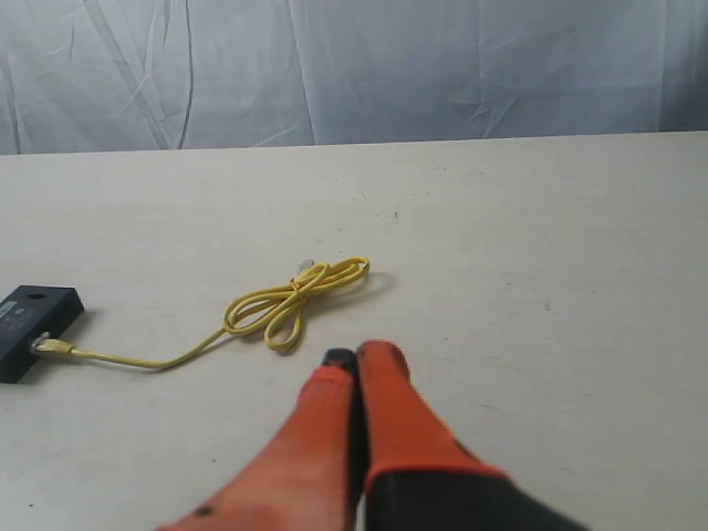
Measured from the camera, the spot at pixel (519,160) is 58.7 centimetres away.
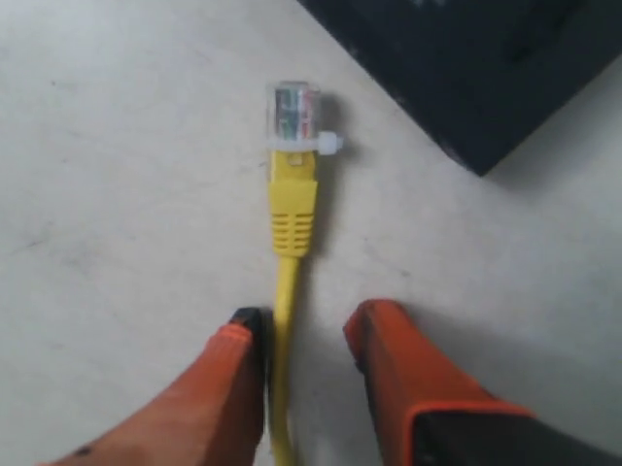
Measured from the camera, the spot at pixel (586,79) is 8.3 centimetres away.
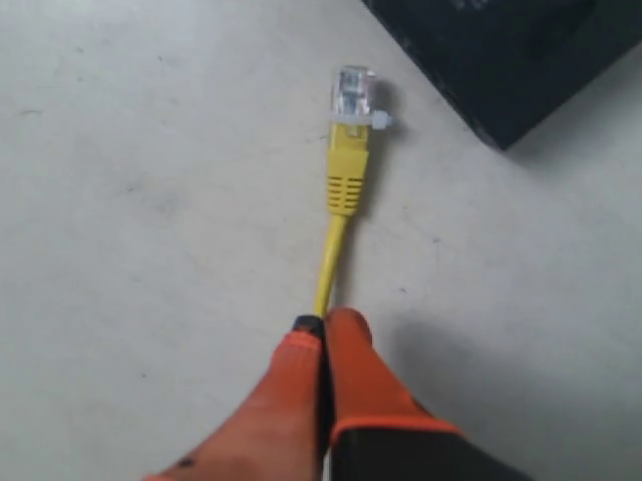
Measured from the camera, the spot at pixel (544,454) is 15.5 centimetres away.
